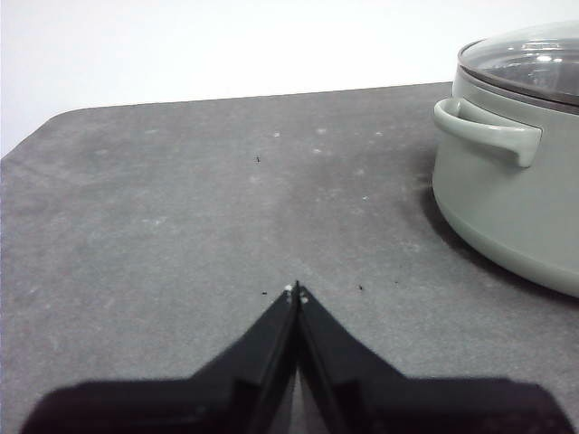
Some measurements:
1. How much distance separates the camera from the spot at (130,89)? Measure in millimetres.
729
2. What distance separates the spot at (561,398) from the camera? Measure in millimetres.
226
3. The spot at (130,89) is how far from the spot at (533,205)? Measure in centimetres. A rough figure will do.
68
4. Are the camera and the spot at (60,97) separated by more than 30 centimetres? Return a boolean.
True
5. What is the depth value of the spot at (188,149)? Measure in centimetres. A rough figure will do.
55
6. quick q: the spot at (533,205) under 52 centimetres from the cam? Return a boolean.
True
